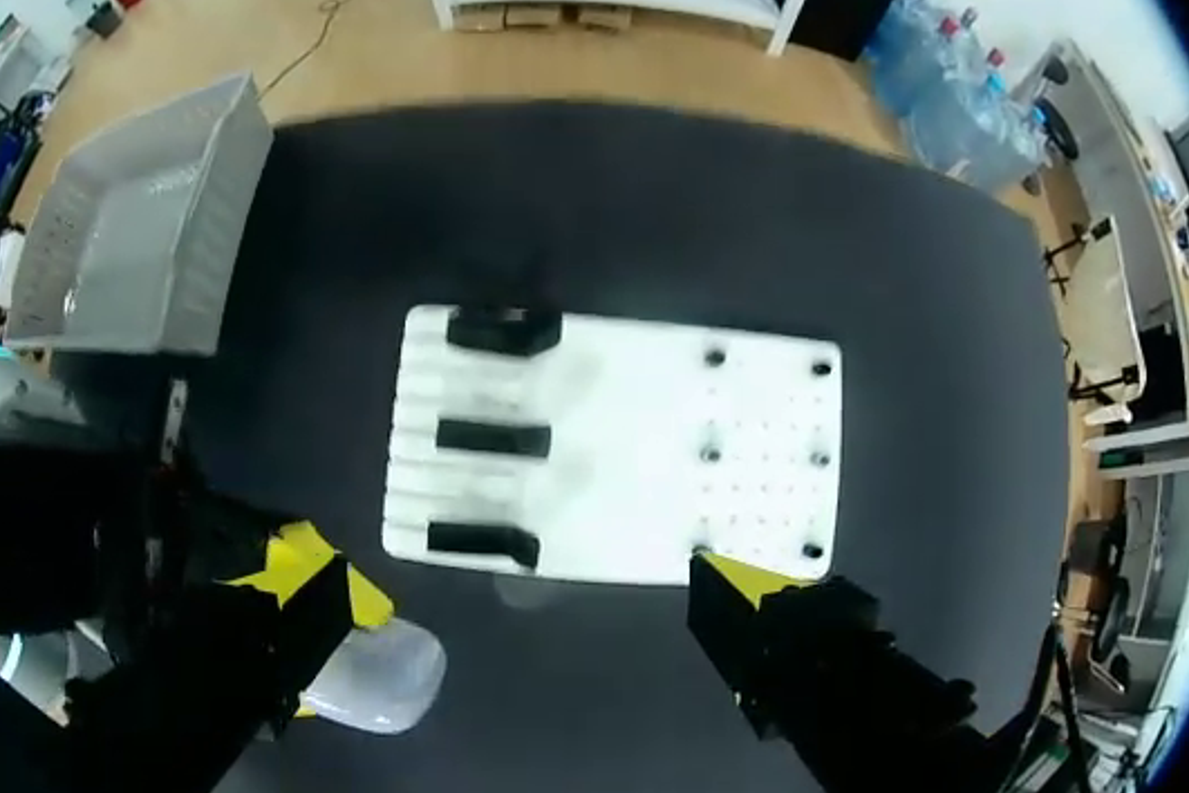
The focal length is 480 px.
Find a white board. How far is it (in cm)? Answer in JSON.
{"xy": [612, 446], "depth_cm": 28.1}
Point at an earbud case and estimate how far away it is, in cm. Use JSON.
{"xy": [377, 679], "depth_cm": 10.3}
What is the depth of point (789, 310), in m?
0.29
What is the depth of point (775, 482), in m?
0.27
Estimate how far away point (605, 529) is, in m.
0.28
